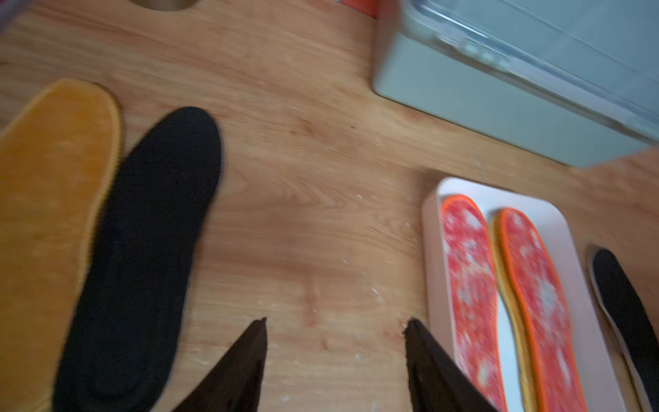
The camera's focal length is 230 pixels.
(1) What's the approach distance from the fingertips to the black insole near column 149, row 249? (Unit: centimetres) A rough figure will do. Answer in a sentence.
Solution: In the pointing direction, the distance still to close between the jaws and the black insole near column 149, row 249 is 8 centimeters.
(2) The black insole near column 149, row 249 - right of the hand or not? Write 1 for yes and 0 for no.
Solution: 0
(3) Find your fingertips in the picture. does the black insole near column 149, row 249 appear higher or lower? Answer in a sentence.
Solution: The black insole near column 149, row 249 is higher in the picture.
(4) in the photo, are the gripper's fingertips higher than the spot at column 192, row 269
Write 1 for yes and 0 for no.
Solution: 0.
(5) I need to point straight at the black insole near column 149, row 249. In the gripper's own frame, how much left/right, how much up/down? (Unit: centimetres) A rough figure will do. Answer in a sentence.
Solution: The in-plane displacement from the gripper axis to the black insole near column 149, row 249 amounts to 14 centimeters to the left and 3 centimeters down.
